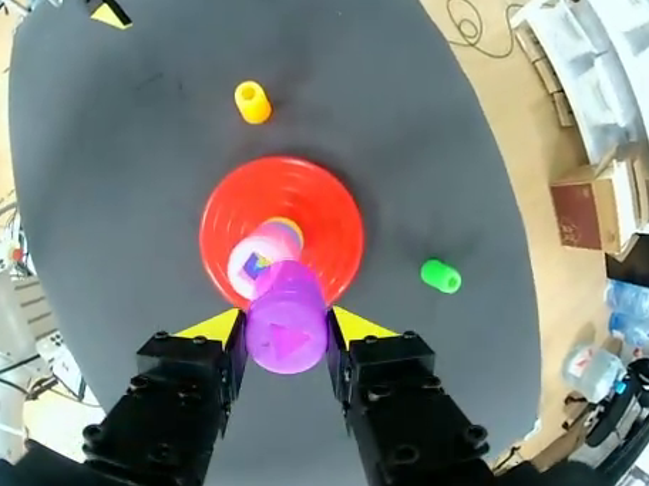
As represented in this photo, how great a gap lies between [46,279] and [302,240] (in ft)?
1.345

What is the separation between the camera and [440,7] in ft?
3.111

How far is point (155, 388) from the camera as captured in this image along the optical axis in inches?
2.71

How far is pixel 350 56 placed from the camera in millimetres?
293

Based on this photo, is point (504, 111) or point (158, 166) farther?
point (504, 111)

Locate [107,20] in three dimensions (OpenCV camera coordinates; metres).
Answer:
(-0.191, -0.192, 0.158)

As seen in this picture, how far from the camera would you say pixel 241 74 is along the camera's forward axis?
290 millimetres

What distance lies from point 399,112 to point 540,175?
118.2 cm

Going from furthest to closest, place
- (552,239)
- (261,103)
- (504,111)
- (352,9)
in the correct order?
(552,239) → (504,111) → (352,9) → (261,103)

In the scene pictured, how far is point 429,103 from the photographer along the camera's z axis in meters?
0.304

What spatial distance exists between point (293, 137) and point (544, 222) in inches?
51.58

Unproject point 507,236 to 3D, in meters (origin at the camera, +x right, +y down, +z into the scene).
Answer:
(0.232, -0.001, 0.332)

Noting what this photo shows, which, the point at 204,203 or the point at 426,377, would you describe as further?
the point at 204,203

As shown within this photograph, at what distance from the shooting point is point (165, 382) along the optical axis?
72mm

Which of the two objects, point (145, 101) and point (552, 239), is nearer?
point (145, 101)

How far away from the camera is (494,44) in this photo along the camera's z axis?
98.4cm

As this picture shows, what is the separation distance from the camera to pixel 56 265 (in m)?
0.312

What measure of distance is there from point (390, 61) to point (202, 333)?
0.334 metres

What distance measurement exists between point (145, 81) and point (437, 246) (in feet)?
1.328

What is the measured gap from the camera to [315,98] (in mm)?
299

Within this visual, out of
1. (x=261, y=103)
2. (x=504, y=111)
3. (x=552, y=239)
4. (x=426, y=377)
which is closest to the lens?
(x=426, y=377)

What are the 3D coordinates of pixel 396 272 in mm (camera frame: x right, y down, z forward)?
(80, 34, 331)

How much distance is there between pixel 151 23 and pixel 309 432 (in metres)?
0.601
